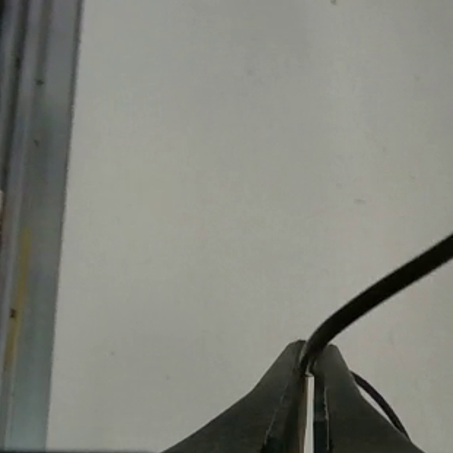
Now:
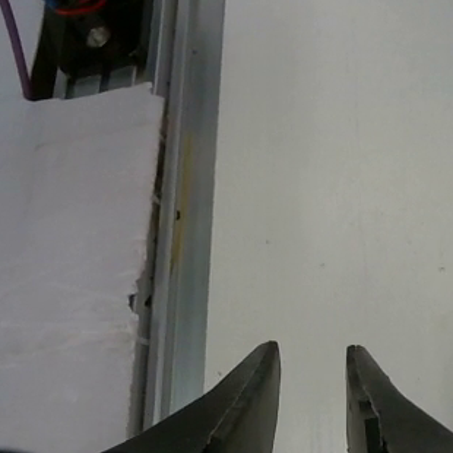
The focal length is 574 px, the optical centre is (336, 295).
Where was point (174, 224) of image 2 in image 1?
[8, 323]
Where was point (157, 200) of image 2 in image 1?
out of view
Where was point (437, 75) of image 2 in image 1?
[276, 206]
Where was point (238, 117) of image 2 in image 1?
[84, 222]
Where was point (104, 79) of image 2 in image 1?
out of view
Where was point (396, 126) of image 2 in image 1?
[238, 249]
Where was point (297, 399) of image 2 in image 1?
out of view
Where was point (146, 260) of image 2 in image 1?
out of view
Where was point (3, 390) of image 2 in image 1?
out of view
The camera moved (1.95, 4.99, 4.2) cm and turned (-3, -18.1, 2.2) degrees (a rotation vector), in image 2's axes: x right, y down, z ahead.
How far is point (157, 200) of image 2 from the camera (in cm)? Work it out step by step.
Same point in image 1: out of view, so can't triangulate
Estimated depth: about 36.7 cm
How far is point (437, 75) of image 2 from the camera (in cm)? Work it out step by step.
Same point in image 1: (276, 206)
Lens distortion: small
Corrected for the turn = (276, 206) rotated by (3, 18.1, -2.2) degrees = (456, 172)
Shift in y = 172 - 75 = 97 px
Pixels from centre = 172 - 295 = -123 px
Depth = (focal length * move down - pixels from centre * move ahead) / shift = (574 * 4.99 - (-123) * 4.2) / 97 = (2864.26 - (-516.6)) / 97 = 3380.86 / 97 = 34.9 cm
